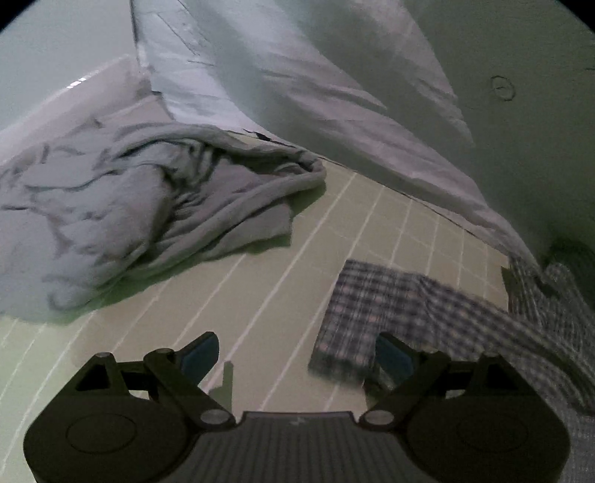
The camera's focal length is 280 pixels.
Need depth of the crumpled grey garment at x=140, y=208 from the camera. 18.8 cm.
The plaid cloth at x=372, y=316 and the pale sheet at x=334, y=103: which is further from the camera? The pale sheet.
Estimate how far the green gridded mat at x=260, y=290 lies from the crumpled grey garment at x=140, y=208 in the physical scene. 11.6 cm.
closer one? the spot at pixel x=316, y=137 / the green gridded mat at x=260, y=290 The green gridded mat at x=260, y=290.
